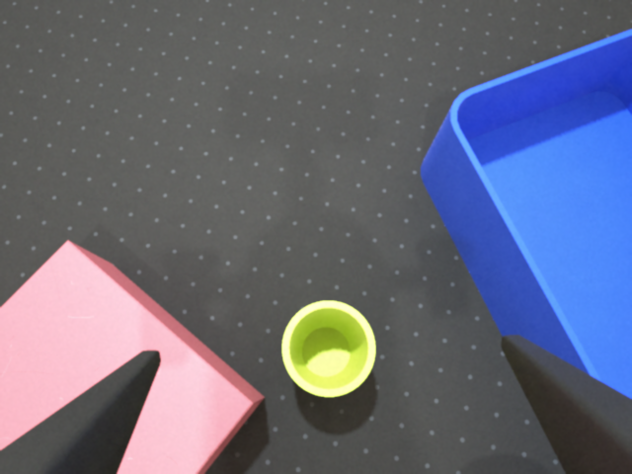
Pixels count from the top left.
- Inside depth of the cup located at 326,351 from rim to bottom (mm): 51
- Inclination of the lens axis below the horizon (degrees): 74
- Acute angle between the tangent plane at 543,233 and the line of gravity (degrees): 90
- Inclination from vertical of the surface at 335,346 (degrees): 90
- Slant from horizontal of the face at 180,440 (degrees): 0
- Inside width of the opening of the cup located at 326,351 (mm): 41
